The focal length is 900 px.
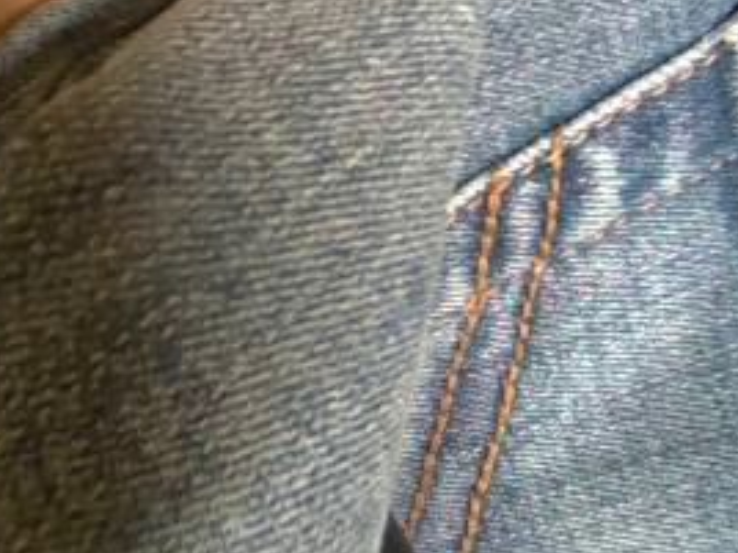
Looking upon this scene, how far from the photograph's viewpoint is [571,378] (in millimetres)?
140

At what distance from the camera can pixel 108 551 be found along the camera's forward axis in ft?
0.23

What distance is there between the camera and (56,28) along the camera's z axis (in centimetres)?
11.4

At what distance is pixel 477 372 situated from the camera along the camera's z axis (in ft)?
0.44

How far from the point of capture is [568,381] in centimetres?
14.0

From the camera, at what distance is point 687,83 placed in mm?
144
